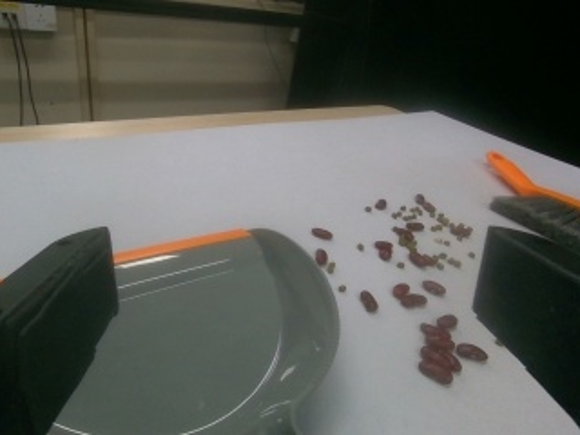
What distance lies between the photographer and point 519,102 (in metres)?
0.924

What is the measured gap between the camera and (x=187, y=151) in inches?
15.57

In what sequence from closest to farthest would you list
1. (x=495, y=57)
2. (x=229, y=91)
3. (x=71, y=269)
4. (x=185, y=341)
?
(x=71, y=269)
(x=185, y=341)
(x=495, y=57)
(x=229, y=91)

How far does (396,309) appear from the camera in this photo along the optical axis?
0.252 m

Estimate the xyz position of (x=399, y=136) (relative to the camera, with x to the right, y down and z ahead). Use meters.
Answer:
(0.151, -0.112, 0.561)

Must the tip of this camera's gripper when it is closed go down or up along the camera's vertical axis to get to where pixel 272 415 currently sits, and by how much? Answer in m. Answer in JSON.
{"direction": "down", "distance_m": 0.080}

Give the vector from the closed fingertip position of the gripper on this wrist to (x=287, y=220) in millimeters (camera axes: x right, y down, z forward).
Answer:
(-2, -5, 205)

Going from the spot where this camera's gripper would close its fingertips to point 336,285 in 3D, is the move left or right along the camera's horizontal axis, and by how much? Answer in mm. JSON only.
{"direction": "right", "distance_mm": 30}

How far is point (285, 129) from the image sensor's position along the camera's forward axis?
50.2cm

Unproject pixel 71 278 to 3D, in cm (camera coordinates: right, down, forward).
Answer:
(-4.0, 1.1, 6.8)

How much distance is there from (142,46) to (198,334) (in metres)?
1.444

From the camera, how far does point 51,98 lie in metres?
1.239

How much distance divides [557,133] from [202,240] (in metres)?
0.868

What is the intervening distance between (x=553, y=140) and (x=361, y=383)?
2.856 feet

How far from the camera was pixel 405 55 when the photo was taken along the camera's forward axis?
1.275 metres

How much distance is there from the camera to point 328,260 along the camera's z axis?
0.930ft

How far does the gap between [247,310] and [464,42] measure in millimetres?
1084

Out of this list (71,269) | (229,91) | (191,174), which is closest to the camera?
(71,269)

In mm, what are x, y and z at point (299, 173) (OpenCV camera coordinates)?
(9, -45, 400)

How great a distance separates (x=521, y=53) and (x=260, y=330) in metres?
0.978

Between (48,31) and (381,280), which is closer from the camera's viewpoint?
(381,280)

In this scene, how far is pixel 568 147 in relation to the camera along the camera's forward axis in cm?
83.8

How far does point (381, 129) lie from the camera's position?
1.906 feet

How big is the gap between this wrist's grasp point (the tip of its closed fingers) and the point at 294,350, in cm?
11.2

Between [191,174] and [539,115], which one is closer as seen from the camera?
[191,174]

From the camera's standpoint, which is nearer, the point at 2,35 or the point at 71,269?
the point at 71,269

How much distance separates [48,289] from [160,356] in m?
0.138
